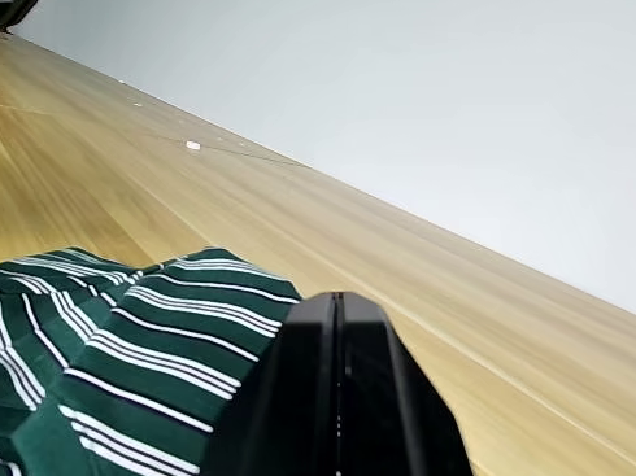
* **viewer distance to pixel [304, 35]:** 78 cm
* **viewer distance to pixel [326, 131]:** 78 cm
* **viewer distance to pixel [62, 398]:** 14 cm
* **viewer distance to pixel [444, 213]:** 69 cm
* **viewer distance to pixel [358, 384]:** 6 cm
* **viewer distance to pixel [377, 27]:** 71 cm
